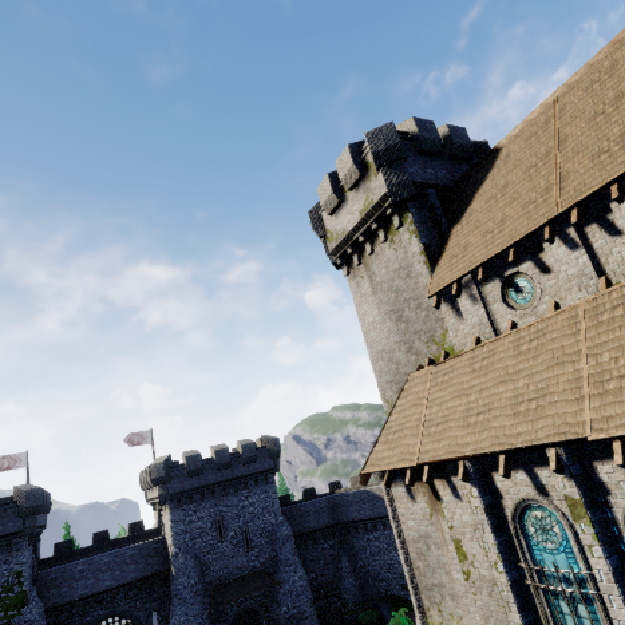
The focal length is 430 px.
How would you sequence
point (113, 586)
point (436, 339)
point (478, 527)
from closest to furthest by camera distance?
1. point (478, 527)
2. point (436, 339)
3. point (113, 586)

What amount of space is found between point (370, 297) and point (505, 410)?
10.9 meters

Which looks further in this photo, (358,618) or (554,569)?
(358,618)

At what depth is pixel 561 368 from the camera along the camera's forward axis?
35.9 feet

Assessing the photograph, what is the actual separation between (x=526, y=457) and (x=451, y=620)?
6.90m

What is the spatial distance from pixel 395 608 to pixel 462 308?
108 ft

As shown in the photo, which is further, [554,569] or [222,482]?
[222,482]

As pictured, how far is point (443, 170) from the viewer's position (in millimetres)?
20598

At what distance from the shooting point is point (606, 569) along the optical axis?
9.31 metres

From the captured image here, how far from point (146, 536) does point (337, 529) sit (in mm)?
18213

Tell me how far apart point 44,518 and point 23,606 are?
10.8 meters

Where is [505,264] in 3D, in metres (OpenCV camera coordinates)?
(6.72, -1.68, 15.01)

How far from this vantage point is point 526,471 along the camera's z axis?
11361mm

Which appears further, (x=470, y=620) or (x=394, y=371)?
(x=394, y=371)

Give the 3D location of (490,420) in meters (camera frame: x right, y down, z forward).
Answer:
(5.10, 3.11, 12.29)

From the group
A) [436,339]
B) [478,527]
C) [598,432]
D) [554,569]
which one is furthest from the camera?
[436,339]

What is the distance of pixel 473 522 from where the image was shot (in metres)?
13.0

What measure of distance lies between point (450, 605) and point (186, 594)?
89.6 ft

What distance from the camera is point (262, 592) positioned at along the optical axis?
119ft

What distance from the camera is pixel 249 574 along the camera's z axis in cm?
3629

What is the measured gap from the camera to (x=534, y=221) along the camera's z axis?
1359 cm

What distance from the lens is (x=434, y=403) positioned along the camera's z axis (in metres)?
15.0

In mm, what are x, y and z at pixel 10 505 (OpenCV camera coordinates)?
(-22115, 14091, 31074)
